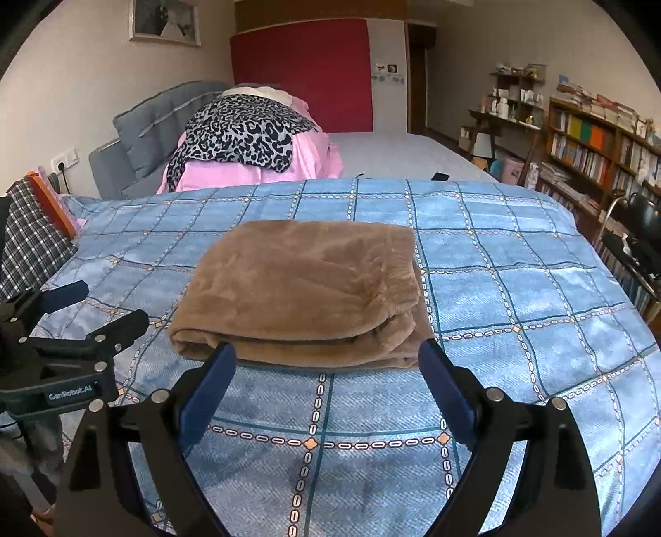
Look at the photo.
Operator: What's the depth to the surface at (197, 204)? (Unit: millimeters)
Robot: ~619 millimeters
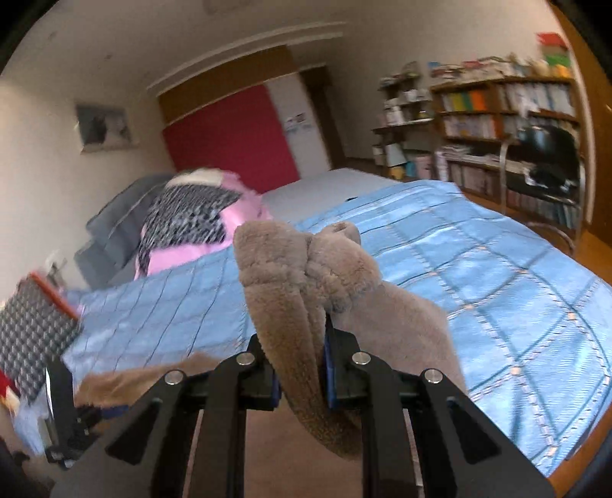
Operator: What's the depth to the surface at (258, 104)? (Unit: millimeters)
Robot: ~3112 millimeters
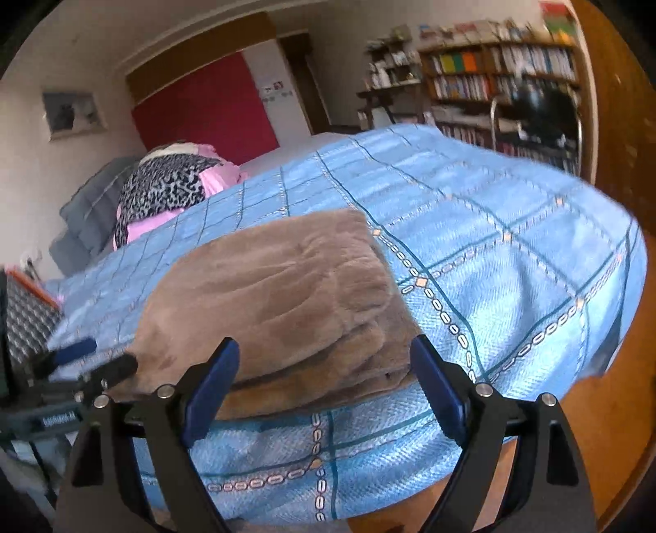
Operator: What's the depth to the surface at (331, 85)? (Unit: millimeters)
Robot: ~3916 millimeters
